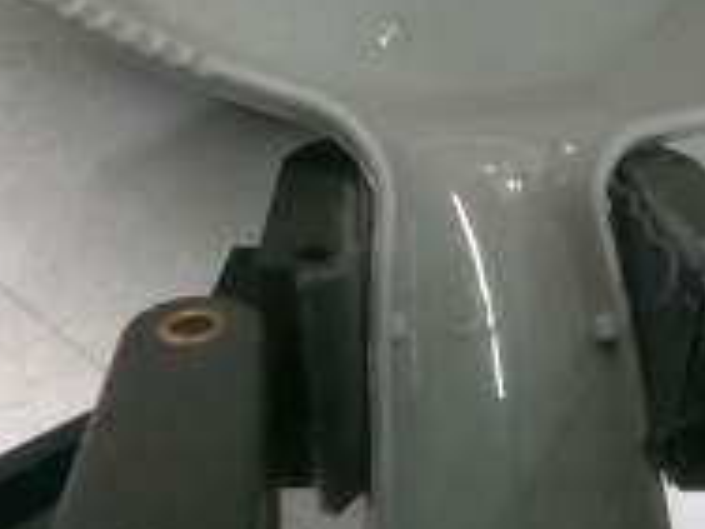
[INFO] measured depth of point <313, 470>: 86 millimetres
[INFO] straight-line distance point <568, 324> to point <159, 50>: 54 millimetres
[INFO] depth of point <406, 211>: 97 millimetres
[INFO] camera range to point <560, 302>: 91 millimetres
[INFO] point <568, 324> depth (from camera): 90 millimetres
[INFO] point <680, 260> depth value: 80 millimetres
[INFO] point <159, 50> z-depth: 91 millimetres
